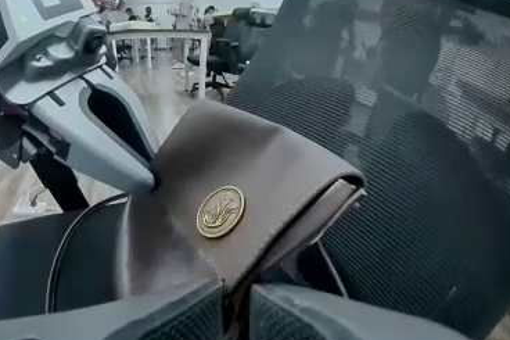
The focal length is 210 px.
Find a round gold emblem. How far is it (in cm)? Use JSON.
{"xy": [221, 211], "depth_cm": 12.1}
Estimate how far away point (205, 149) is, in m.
0.141
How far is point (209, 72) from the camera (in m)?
2.283
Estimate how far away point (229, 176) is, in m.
0.128
